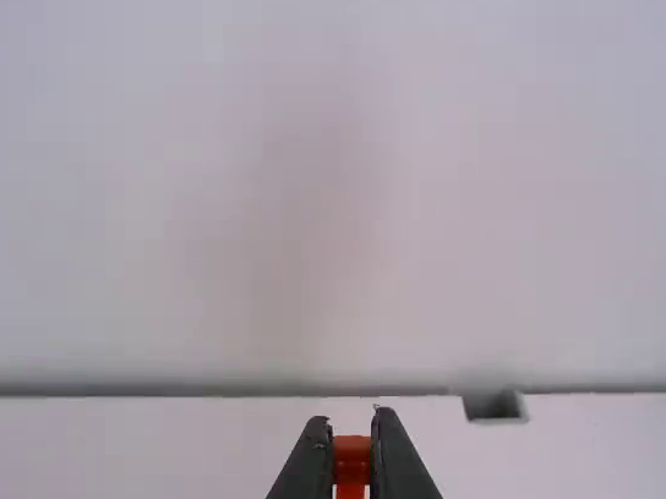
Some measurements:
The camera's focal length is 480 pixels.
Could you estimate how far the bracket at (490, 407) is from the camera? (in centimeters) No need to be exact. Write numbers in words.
Fifty centimetres

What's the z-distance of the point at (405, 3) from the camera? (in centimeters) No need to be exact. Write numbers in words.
Twenty-four centimetres

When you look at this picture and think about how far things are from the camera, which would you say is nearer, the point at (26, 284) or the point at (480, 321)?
The point at (26, 284)

